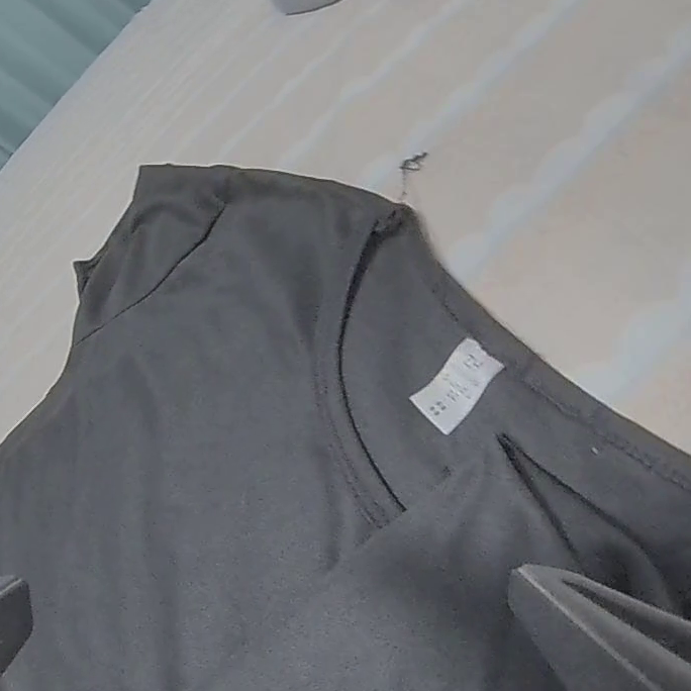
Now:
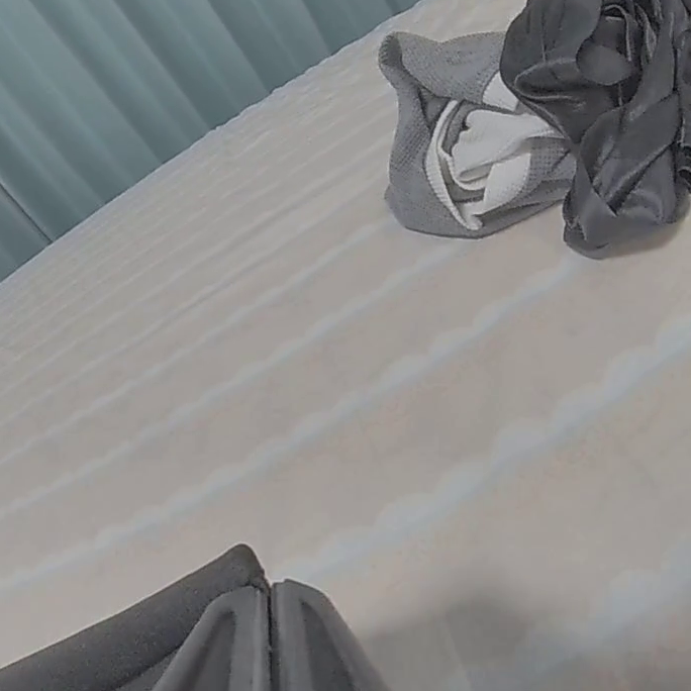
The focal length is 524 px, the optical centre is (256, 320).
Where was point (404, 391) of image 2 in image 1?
[288, 99]
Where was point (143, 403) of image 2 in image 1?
[121, 193]
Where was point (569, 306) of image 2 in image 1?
[386, 16]
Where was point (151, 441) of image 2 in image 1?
hidden
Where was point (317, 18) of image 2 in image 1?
out of view
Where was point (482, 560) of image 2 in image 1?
[335, 152]
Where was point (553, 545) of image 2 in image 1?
[373, 128]
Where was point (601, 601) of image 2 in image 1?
[402, 140]
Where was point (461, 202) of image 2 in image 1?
out of view
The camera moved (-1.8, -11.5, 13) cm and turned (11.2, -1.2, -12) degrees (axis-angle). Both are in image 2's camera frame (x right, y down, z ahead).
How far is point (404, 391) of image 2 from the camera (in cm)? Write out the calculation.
Same point in image 1: (288, 99)
Lens distortion: too large to triangulate
Estimated depth ≈ 25.8 cm
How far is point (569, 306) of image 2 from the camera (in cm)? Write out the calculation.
Same point in image 1: (386, 16)
Lens distortion: too large to triangulate
Estimated depth ≈ 23.4 cm
